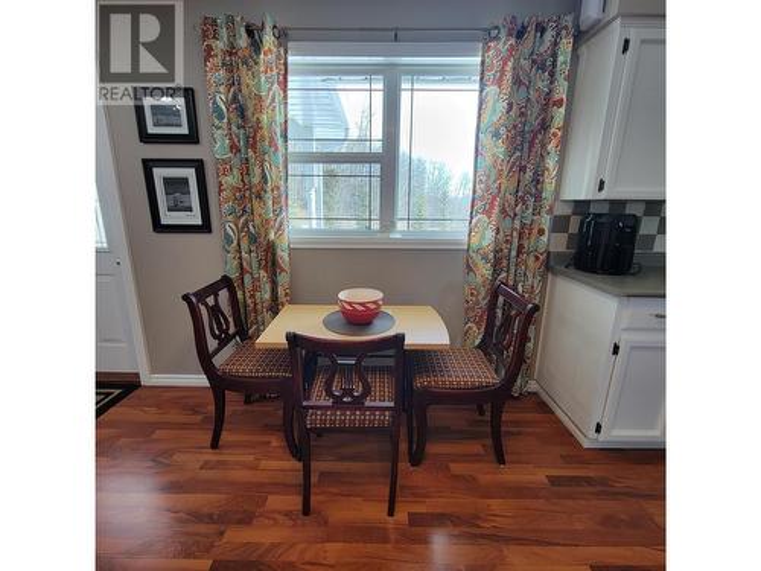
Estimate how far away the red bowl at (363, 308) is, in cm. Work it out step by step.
Opposite edges: (337, 302), (383, 302)
Physical span ≈ 22.0 cm
Span in the image = 383 - 337 = 46 px
Focal length ≈ 330 px
Depth = focal length * physical span / span in the image = 330 * 22.0 / 46 = 157.8 cm
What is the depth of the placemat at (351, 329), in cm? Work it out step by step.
Opposite edges: (322, 323), (395, 323)
Physical span ≈ 36.0 cm
Span in the image = 395 - 322 = 73 px
Depth = focal length * physical span / span in the image = 330 * 36.0 / 73 = 162.7 cm
